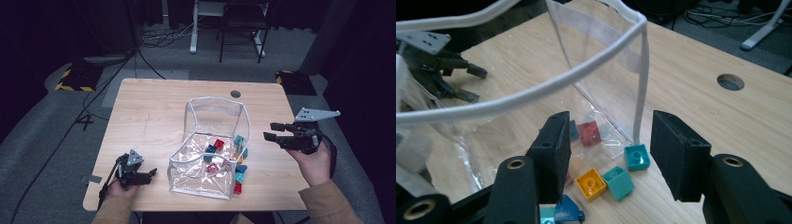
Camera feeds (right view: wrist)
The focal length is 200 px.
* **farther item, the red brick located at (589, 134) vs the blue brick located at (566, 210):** The red brick.
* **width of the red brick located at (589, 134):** 31 mm.
